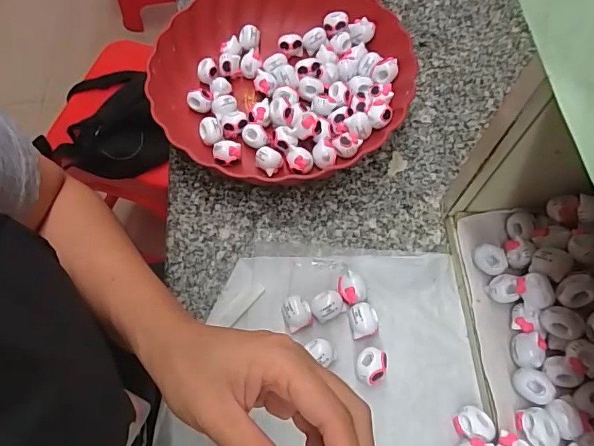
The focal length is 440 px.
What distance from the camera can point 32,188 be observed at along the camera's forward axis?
276mm

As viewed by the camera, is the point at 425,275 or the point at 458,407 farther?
the point at 425,275

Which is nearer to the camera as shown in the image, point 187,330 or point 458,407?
point 187,330

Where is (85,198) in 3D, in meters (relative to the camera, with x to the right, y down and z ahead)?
(-0.161, -0.019, 0.325)

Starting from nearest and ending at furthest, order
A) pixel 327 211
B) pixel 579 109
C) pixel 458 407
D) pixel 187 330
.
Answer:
pixel 579 109 < pixel 187 330 < pixel 458 407 < pixel 327 211

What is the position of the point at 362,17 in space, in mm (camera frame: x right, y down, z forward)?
(64, -202, 444)

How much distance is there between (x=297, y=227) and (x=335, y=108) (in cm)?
12.2

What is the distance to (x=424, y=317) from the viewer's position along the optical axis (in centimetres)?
35.1

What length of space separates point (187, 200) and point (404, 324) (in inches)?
8.68

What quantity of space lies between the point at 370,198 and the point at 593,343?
0.643 feet

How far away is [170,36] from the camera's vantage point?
44.3 centimetres

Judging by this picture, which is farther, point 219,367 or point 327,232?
point 327,232

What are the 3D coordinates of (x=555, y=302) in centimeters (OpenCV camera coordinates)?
(17.8, 5.6, 30.9)

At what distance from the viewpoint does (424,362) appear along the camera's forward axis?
33.7cm

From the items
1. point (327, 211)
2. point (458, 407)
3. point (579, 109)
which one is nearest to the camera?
point (579, 109)

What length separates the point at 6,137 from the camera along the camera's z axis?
267 millimetres

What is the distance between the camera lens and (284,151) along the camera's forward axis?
0.407 meters

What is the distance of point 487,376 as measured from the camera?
1.047ft

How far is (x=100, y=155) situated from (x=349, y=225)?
48.7cm

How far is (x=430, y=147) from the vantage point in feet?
1.403

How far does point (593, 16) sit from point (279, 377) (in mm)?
186

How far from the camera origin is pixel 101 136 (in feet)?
2.275

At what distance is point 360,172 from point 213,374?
0.888 feet
